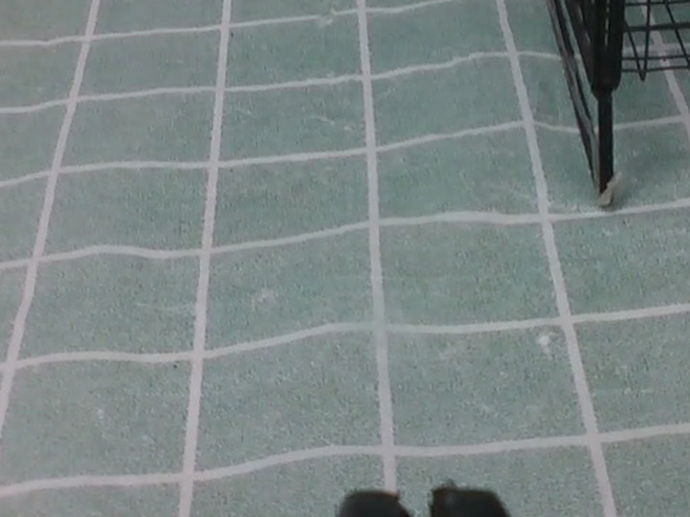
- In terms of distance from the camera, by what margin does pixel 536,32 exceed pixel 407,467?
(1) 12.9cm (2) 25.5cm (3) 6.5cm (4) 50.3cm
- (1) 12.9cm
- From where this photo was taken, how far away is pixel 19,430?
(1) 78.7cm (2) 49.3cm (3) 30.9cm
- (3) 30.9cm
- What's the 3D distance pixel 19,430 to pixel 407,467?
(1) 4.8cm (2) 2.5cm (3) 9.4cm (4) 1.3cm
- (3) 9.4cm
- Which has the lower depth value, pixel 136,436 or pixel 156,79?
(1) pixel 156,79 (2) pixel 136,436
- (2) pixel 136,436
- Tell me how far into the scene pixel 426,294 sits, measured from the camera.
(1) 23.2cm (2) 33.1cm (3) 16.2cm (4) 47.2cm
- (2) 33.1cm
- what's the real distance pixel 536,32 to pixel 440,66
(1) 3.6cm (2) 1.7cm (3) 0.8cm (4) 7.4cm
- (1) 3.6cm
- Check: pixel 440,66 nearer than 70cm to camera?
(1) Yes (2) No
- (1) Yes
